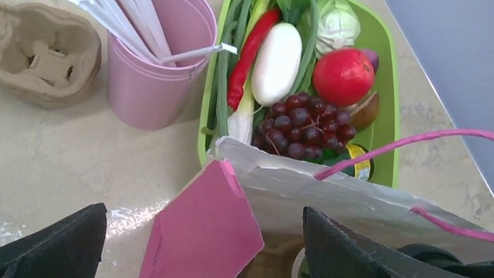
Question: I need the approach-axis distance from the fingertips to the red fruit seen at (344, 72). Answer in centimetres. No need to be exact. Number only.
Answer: 29

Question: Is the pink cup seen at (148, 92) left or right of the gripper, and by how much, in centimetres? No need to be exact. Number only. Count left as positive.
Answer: 7

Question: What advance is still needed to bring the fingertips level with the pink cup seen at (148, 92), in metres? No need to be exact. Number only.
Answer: 0.20

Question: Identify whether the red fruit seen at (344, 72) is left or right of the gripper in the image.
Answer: right

